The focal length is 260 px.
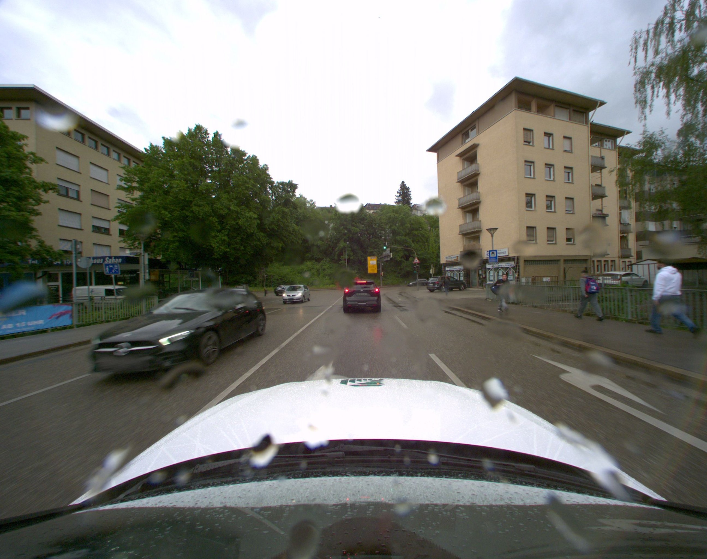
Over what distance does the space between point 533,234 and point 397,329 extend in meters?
21.8

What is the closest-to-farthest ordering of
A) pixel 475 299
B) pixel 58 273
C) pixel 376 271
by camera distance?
pixel 475 299
pixel 58 273
pixel 376 271

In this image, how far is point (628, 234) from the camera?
32.1m

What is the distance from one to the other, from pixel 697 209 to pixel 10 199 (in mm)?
38266

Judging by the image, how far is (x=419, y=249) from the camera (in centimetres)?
6369

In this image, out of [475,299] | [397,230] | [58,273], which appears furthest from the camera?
[397,230]

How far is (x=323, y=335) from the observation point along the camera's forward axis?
739cm

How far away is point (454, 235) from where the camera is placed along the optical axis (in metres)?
30.6

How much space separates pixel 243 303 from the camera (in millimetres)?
6595

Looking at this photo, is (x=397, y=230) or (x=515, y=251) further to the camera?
(x=397, y=230)

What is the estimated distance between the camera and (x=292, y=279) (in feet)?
189

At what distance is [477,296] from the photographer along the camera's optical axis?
18.9 meters

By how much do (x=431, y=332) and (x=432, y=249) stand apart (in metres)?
57.3

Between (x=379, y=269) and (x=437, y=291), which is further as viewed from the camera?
(x=379, y=269)

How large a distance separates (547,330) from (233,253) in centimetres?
2213

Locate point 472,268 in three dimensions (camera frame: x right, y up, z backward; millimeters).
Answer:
(12718, 1004, -29644)

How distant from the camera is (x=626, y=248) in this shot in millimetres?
31440

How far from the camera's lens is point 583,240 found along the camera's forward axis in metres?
25.3

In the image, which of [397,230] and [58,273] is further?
[397,230]

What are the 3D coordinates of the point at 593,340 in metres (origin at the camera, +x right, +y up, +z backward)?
(5.16, -1.36, -5.80)

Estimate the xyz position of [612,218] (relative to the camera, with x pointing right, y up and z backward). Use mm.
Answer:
(29574, 6847, -30798)

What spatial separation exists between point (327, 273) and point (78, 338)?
5312 cm

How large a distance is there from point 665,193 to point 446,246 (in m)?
17.4
